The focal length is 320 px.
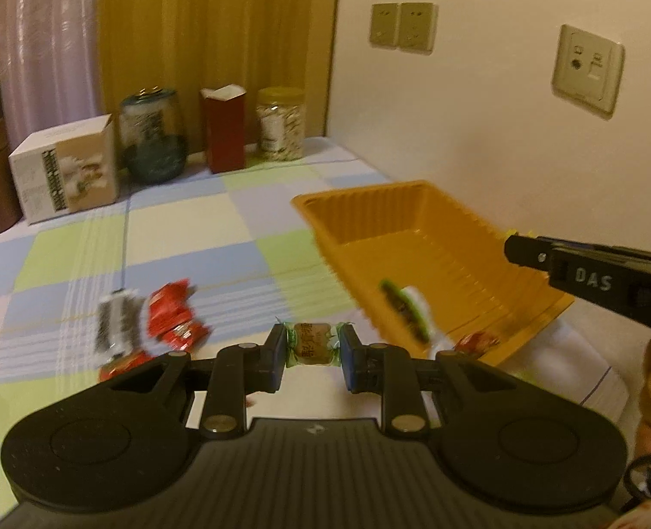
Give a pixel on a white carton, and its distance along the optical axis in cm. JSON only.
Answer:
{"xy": [65, 175], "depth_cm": 37.9}

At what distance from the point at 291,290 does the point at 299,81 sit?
53.2 centimetres

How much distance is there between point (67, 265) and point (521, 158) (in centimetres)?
61.3

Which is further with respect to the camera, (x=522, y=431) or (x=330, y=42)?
(x=330, y=42)

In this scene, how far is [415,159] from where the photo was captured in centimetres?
52.2

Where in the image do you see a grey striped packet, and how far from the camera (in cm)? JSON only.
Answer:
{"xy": [117, 321], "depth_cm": 25.5}

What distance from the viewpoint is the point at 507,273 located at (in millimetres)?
334

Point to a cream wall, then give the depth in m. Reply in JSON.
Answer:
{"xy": [474, 123], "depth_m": 0.392}

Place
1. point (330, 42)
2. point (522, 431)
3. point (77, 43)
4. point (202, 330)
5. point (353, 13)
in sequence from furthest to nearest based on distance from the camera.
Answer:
point (330, 42) > point (353, 13) > point (77, 43) > point (202, 330) > point (522, 431)

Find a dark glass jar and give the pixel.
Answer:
(153, 138)

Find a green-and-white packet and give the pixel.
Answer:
(405, 313)

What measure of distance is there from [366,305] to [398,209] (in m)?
0.19

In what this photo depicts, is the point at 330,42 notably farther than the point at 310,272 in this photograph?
Yes

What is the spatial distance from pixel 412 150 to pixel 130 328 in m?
0.50

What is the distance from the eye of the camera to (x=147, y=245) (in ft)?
1.25

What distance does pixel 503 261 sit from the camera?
339 mm

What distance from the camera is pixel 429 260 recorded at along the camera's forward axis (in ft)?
1.32

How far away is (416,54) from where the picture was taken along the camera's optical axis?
0.44 m

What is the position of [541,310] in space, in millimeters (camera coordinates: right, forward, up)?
(238, 294, -52)

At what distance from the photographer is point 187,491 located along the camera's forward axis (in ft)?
0.13

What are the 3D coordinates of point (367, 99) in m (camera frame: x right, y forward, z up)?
(0.086, 0.586, 0.332)

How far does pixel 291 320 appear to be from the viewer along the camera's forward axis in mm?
310

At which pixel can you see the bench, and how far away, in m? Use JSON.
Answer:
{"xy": [186, 235], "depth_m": 0.405}
